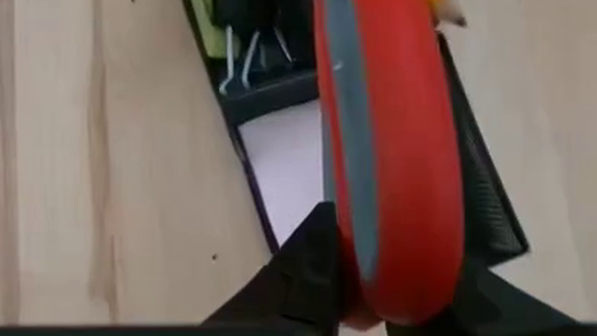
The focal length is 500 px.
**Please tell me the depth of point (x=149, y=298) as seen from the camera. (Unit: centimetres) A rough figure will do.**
25 centimetres

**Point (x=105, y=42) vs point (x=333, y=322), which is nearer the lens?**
point (x=333, y=322)

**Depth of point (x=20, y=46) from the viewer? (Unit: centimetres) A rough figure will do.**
26 centimetres

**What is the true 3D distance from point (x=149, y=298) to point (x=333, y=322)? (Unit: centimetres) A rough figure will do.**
20 centimetres

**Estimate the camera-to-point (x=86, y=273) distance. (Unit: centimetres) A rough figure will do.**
25 centimetres

